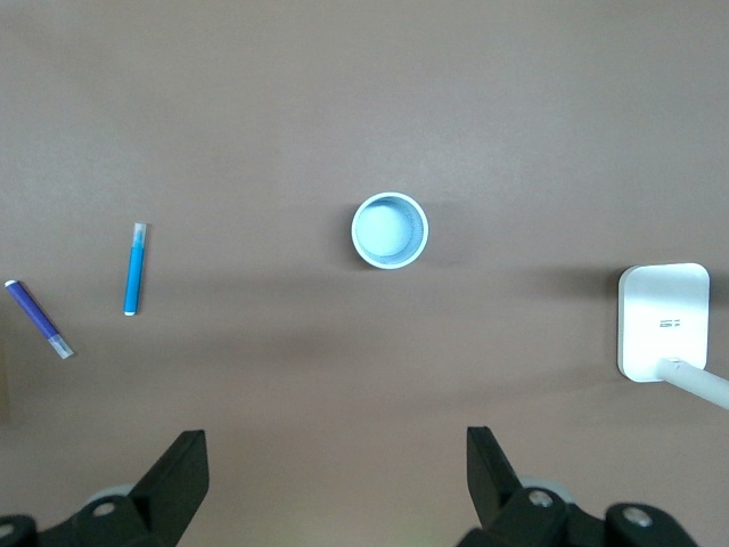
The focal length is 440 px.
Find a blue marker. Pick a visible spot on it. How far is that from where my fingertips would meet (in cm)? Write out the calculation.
Where the fingertips would meet: at (338, 435), depth: about 16.4 cm
Blue marker: at (140, 228), depth: about 60.9 cm
Ahead = object depth - fingertip depth = 60.9 - 16.4 = 44.5 cm
Right of the fingertips: about -30.4 cm
Down from the fingertips: about -12.5 cm
Distance = sqrt(ahead^2 + right^2 + down^2) = sqrt(44.5^2 + (-30.4)^2 + (-12.5)^2) = 55.3 cm
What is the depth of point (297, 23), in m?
0.58
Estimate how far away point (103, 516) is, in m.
0.10
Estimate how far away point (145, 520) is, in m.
0.11
